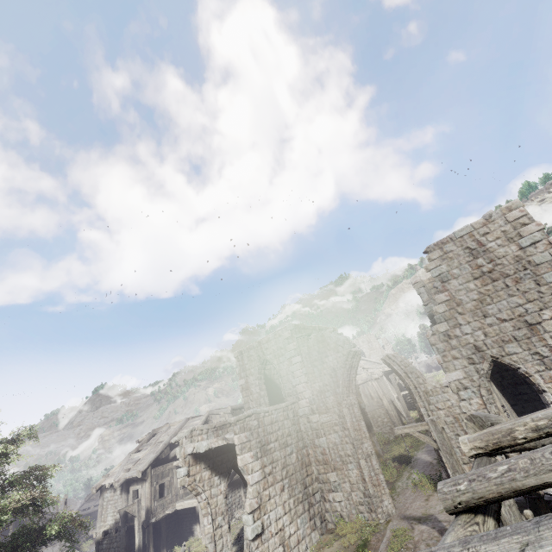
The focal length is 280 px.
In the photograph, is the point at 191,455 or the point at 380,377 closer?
the point at 191,455

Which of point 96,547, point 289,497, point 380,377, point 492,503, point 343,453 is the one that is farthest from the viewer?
point 380,377

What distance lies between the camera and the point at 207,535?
13062 mm

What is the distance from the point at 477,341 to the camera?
39.5ft

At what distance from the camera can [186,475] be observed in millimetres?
13516

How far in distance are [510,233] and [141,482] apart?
27757 mm

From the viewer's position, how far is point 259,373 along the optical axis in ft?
63.0

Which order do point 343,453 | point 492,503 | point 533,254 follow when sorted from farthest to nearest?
point 343,453
point 533,254
point 492,503

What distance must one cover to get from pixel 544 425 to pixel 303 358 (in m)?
12.7

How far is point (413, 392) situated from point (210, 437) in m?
10.9

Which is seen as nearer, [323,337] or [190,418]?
[323,337]

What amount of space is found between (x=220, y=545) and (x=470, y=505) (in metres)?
14.1

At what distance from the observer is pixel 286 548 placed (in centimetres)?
1209

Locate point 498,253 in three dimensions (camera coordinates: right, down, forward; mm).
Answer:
(9788, -1007, 12164)

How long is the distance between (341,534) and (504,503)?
1087 centimetres

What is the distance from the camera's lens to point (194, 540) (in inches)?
840

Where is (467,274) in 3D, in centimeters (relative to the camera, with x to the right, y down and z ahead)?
(885, -6, 1273)

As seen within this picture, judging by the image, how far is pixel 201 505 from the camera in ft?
44.3

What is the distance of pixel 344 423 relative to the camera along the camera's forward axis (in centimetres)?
1511

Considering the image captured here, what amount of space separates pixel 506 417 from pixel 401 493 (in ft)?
24.0

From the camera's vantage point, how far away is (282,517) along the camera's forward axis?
12.7 metres

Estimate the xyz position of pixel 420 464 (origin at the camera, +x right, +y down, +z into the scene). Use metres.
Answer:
(8.87, 11.57, 16.94)
